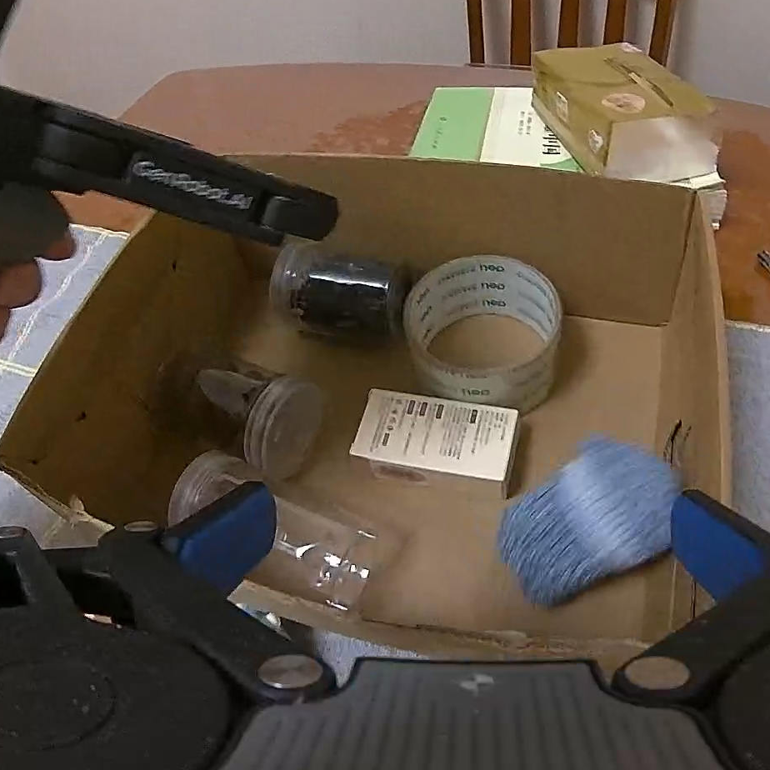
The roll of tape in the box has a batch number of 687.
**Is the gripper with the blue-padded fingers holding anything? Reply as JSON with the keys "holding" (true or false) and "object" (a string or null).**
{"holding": false, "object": null}

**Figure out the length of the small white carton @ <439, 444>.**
~8 centimeters.

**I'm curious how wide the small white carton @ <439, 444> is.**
~4 centimeters.

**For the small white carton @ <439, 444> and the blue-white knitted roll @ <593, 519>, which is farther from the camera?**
The small white carton.

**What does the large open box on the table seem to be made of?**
It seems to be made of brown cardboard.

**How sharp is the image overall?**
The image is a little soft, but the main objects are still easy to make out.

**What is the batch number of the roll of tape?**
The roll of tape's batch number is 687.

